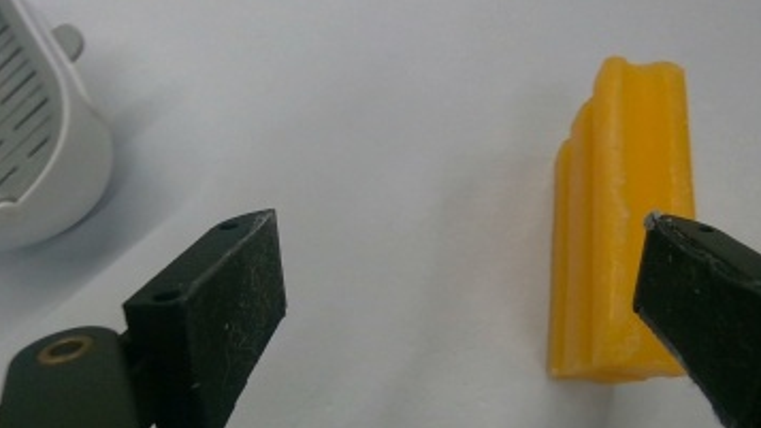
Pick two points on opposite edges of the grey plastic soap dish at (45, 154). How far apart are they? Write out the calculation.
Physical size ≈ 8.8 cm
Edge pixels: (45, 26), (45, 237)
Apparent size = 237 - 26 = 211 px
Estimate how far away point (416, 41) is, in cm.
25.3
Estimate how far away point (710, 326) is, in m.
0.081
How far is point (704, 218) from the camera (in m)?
0.218
